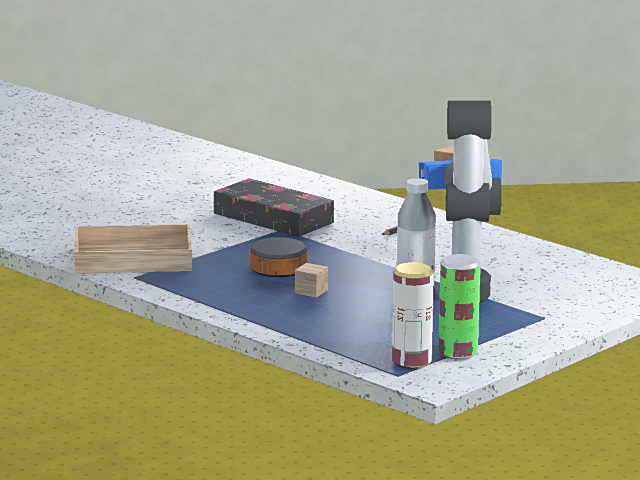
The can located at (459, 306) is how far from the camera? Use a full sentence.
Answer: From where the picture was taken, the can located at (459, 306) is about 3.39 m away.
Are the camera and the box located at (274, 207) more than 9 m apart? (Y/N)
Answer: N
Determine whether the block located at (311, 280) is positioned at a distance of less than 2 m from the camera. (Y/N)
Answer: N
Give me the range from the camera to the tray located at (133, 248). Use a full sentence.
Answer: The tray located at (133, 248) lies at roughly 3.83 m from the camera.
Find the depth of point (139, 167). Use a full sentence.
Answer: The camera depth at point (139, 167) is 4.22 m.
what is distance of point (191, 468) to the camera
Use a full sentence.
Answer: Point (191, 468) is at a depth of 5.11 m.
